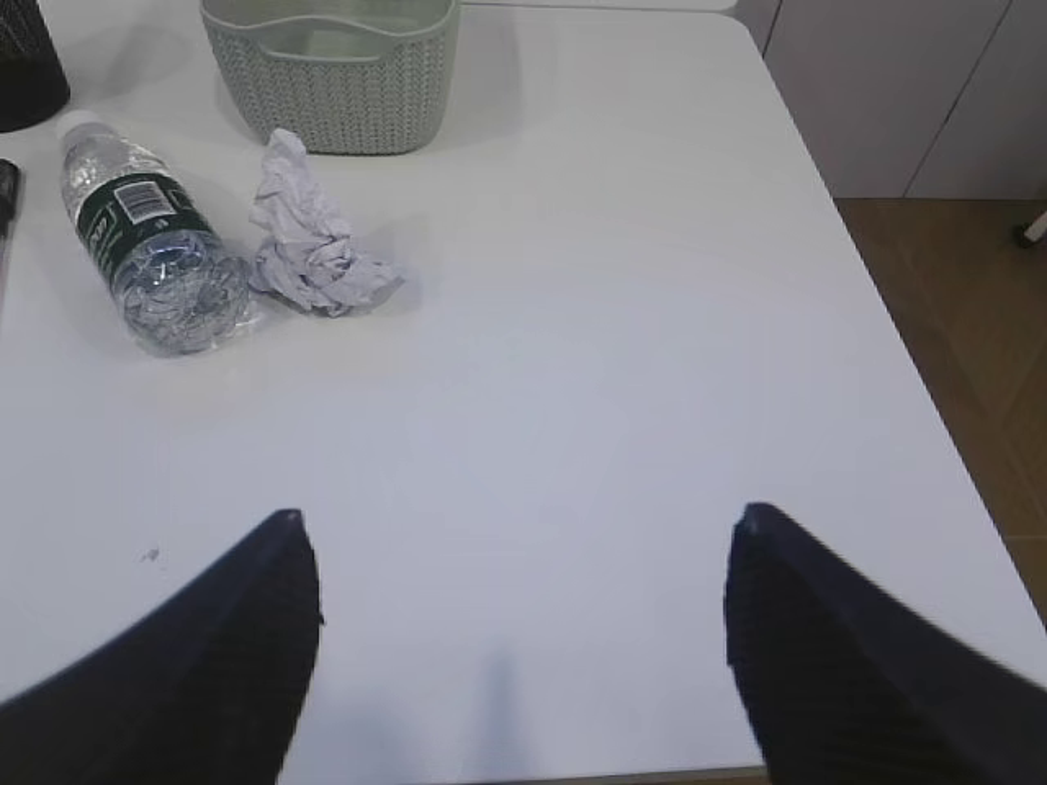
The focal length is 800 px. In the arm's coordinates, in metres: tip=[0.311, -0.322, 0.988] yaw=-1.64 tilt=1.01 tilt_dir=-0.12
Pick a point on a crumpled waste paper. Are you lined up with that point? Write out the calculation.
Crumpled waste paper: at (313, 234)
Spot straight below the gripper: (464, 751)
Offset right in the picture ≈ -0.082 m
Offset up in the picture ≈ 0.230 m
Picture right, in the arm's axes = (cos(yaw), sin(yaw)) = (cos(-1.64), sin(-1.64)) = (-0.069, -0.998)
Picture up, in the arm's axes = (-sin(yaw), cos(yaw)) = (0.998, -0.069)
Move = offset right × picture right + offset up × picture up = -0.082 × (-0.069, -0.998) + 0.230 × (0.998, -0.069) = (0.235, 0.066) m
New position = tip + move = (0.311, -0.322) + (0.235, 0.066) = (0.546, -0.256) m
Distance to move = √(0.235² + 0.066²) = 0.244 m
Lined up (within 0.02 m)? 0.244 ≥ 0.02, so no
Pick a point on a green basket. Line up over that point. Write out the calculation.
Green basket: at (331, 69)
Spot straight below the gripper: (464, 751)
Offset right in the picture ≈ -0.087 m
Offset up in the picture ≈ 0.356 m
Picture right, in the arm's axes = (cos(yaw), sin(yaw)) = (cos(-1.64), sin(-1.64)) = (-0.069, -0.998)
Picture up, in the arm's axes = (-sin(yaw), cos(yaw)) = (0.998, -0.069)
Move = offset right × picture right + offset up × picture up = -0.087 × (-0.069, -0.998) + 0.356 × (0.998, -0.069) = (0.361, 0.062) m
New position = tip + move = (0.311, -0.322) + (0.361, 0.062) = (0.672, -0.260) m
Distance to move = √(0.361² + 0.062²) = 0.366 m
Lined up to begin with (within 0.02 m)? 0.366 ≥ 0.02, so no
